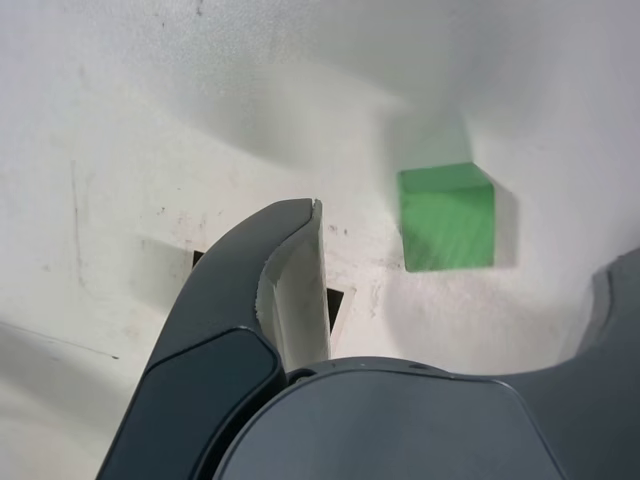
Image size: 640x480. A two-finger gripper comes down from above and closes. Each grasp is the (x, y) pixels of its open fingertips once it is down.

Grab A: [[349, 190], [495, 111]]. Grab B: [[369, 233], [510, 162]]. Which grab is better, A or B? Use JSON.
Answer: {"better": "B", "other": "slips"}

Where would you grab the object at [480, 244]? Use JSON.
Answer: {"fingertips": [[377, 215], [502, 202]]}

